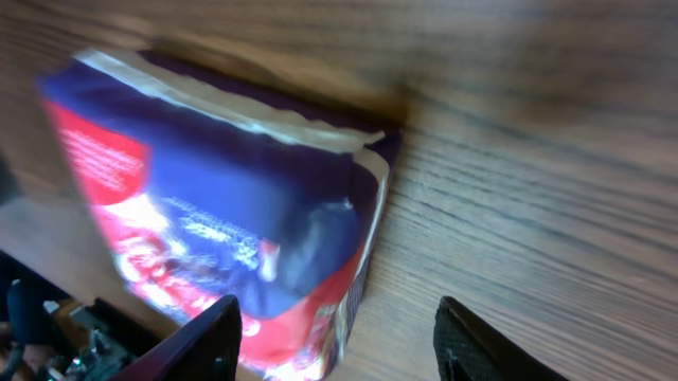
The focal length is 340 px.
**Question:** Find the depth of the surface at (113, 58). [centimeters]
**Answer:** 13.1 cm from the camera.

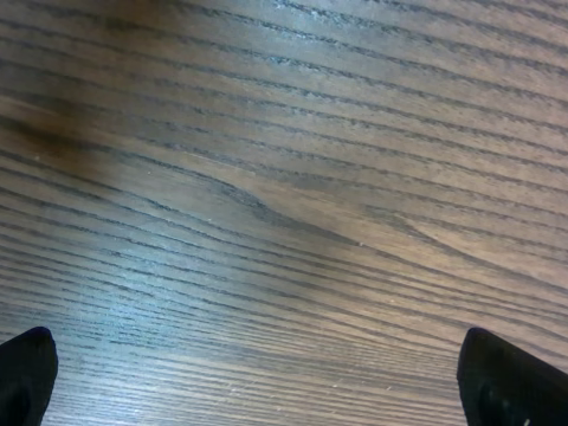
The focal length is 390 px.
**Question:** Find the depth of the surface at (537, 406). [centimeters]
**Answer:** 7.0 cm from the camera.

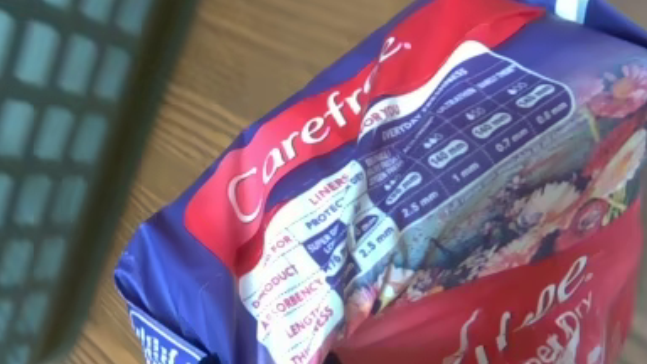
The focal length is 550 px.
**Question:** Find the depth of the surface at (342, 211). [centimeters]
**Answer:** 8.9 cm from the camera.

